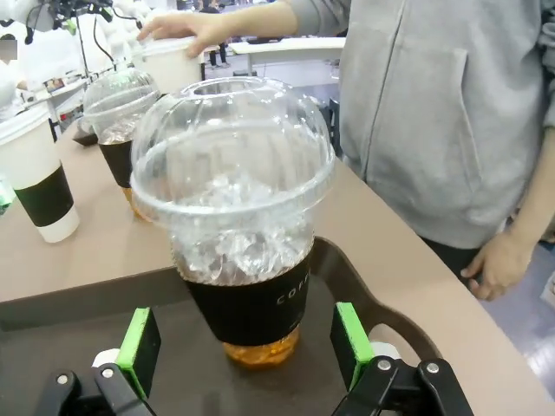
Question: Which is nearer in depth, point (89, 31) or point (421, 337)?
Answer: point (421, 337)

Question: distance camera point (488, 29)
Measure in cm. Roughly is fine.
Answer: 25

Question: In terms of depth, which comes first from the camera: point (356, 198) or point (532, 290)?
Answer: point (356, 198)

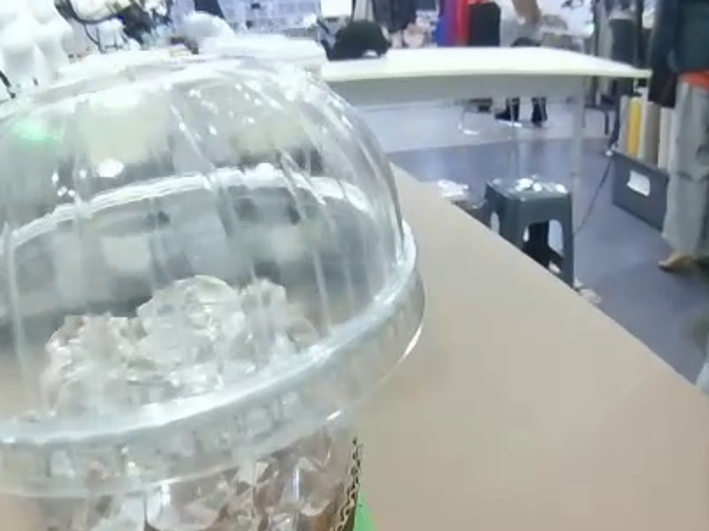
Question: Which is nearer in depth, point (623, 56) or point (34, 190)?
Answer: point (34, 190)

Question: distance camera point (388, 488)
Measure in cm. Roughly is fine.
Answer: 28

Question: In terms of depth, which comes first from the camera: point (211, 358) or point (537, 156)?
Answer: point (211, 358)

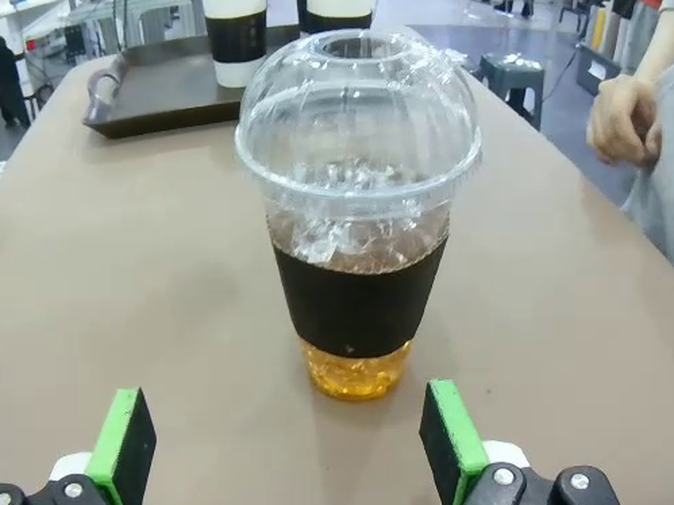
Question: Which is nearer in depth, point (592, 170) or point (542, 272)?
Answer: point (542, 272)

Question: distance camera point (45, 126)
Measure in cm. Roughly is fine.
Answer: 54

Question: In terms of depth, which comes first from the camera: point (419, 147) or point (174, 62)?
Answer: point (419, 147)

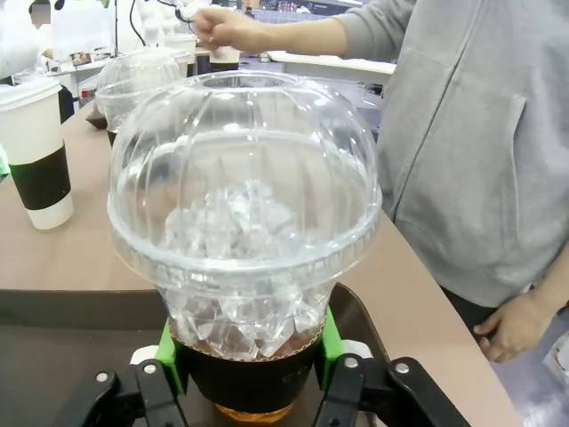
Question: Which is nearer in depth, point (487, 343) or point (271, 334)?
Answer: point (271, 334)

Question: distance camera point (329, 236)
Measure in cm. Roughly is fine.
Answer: 8

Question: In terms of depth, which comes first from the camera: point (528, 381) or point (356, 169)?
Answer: point (356, 169)

